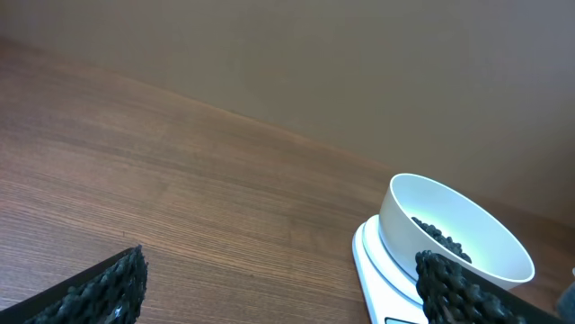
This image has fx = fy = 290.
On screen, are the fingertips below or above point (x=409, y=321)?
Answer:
above
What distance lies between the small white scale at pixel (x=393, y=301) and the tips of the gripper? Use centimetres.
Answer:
25.5
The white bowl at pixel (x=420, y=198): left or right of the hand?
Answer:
right
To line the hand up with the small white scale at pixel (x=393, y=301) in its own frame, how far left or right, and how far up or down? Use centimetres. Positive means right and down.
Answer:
[10.9, 18.7]
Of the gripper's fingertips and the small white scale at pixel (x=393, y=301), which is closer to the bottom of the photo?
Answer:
the small white scale at pixel (x=393, y=301)
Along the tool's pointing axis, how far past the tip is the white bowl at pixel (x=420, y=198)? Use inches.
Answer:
10.6
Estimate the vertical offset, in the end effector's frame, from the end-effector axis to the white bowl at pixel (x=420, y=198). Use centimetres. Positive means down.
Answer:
14.9
